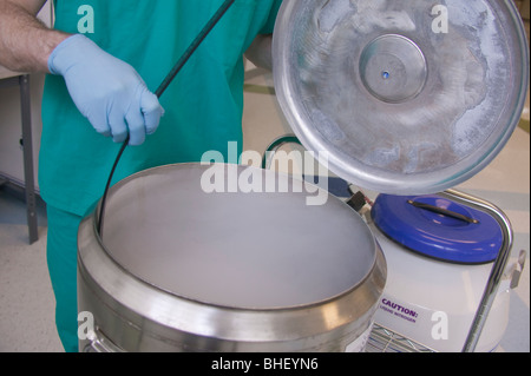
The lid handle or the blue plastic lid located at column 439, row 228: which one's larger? blue plastic lid
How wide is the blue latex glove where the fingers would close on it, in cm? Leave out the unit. 8.6
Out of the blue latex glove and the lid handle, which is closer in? blue latex glove
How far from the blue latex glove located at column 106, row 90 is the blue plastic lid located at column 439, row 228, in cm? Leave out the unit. 55.7
